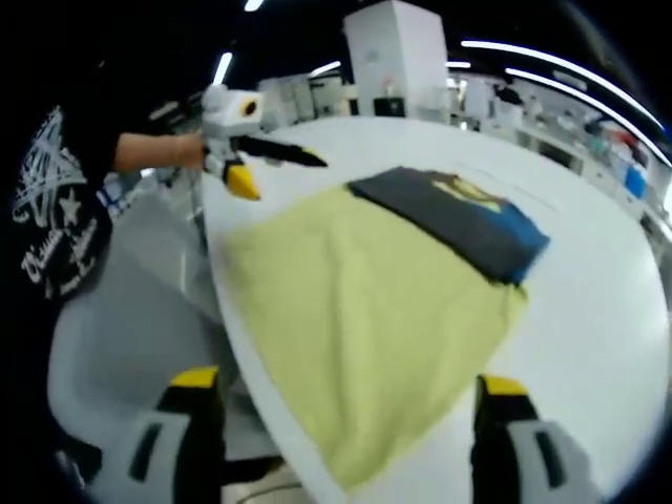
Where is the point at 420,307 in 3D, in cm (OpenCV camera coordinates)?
(7.0, 3.3, 19.6)

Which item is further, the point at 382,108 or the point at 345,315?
the point at 382,108

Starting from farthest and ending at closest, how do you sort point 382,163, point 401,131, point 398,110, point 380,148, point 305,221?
1. point 398,110
2. point 401,131
3. point 380,148
4. point 382,163
5. point 305,221

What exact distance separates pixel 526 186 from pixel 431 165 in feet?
0.814

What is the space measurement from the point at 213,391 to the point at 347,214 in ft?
0.971

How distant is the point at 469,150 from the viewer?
551mm

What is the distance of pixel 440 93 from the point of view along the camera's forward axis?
5.837 feet

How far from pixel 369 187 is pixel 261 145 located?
7.86 inches

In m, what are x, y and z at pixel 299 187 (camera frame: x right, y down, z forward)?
(-0.098, -0.182, 0.444)

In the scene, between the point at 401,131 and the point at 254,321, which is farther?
the point at 401,131

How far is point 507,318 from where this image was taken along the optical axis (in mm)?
165

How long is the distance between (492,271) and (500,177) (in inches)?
13.92

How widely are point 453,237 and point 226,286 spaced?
29.7 centimetres

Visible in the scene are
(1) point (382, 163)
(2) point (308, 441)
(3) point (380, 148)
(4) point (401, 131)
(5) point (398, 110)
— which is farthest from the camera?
(5) point (398, 110)

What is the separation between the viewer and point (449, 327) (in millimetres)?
176

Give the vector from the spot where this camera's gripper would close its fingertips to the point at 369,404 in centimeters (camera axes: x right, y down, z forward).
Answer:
(0.6, 4.3, 1.4)

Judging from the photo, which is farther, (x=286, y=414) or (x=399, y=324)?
(x=399, y=324)

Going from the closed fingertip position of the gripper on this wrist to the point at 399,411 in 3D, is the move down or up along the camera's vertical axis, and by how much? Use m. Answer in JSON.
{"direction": "down", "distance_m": 0.046}

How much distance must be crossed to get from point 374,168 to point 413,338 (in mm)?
414

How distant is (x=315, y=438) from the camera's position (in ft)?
0.419

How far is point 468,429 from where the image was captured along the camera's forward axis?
11.2 cm

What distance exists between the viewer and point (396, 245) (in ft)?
0.862

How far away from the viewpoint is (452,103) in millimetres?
1800

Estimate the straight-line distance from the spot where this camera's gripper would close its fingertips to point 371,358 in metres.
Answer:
0.043

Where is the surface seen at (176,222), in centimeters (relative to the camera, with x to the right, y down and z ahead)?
(-36.0, -10.7, 36.3)

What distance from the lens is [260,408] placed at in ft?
0.483

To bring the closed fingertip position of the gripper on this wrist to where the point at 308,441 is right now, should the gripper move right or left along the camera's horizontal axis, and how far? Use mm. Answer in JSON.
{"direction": "left", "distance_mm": 39}
